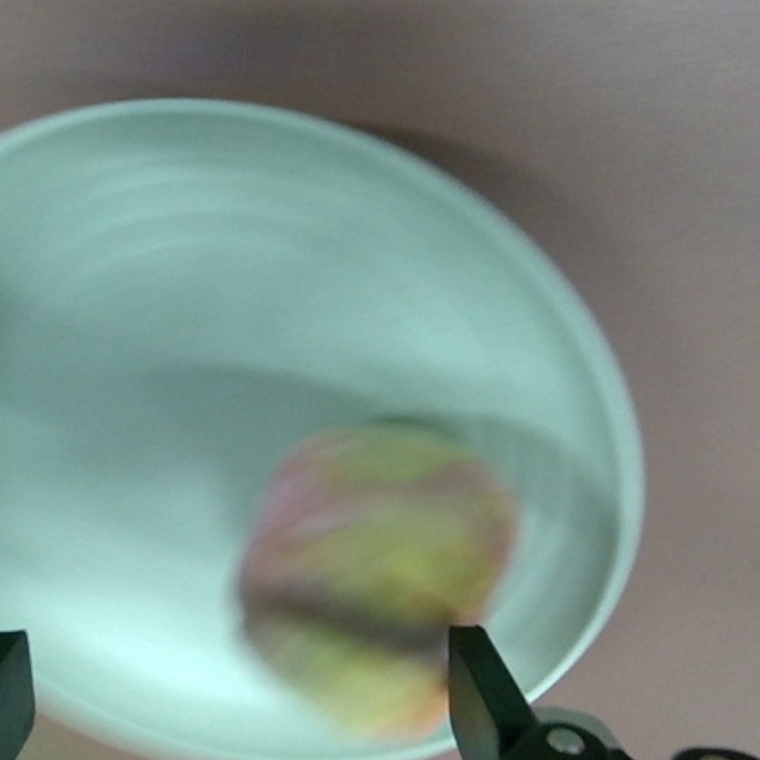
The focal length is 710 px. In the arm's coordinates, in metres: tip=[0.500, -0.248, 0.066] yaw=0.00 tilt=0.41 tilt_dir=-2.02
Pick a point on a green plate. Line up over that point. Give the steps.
Green plate: at (99, 402)
Where the gripper would land: (250, 610)
Error right in the image ~ -0.058 m
Error up in the image ~ 0.025 m
Image right, in the arm's axes = (cos(yaw), sin(yaw)) = (cos(0.00), sin(0.00)) = (1.000, 0.000)
Image up, in the arm's axes = (-sin(yaw), cos(yaw)) = (0.000, 1.000)
Move = error right * image right + error up * image up = -0.058 * (1.000, 0.000) + 0.025 * (0.000, 1.000) = (-0.058, 0.025) m
Goal = tip + move = (0.500, -0.248) + (-0.058, 0.025) = (0.442, -0.223) m
Length of the move = sqrt((-0.058)**2 + 0.025**2) = 0.063 m
Lined up before moving (within 0.02 m)? 0.063 >= 0.02, so no
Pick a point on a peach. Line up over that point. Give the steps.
Peach: at (377, 576)
Where the gripper would land: (250, 610)
Error right in the image ~ 0.030 m
Error up in the image ~ 0.017 m
Image right, in the arm's axes = (cos(yaw), sin(yaw)) = (cos(0.00), sin(0.00)) = (1.000, 0.000)
Image up, in the arm's axes = (-sin(yaw), cos(yaw)) = (0.000, 1.000)
Move = error right * image right + error up * image up = 0.030 * (1.000, 0.000) + 0.017 * (0.000, 1.000) = (0.030, 0.017) m
Goal = tip + move = (0.500, -0.248) + (0.030, 0.017) = (0.530, -0.231) m
Length of the move = sqrt(0.030**2 + 0.017**2) = 0.034 m
Lined up before moving (within 0.02 m)? 0.034 >= 0.02, so no
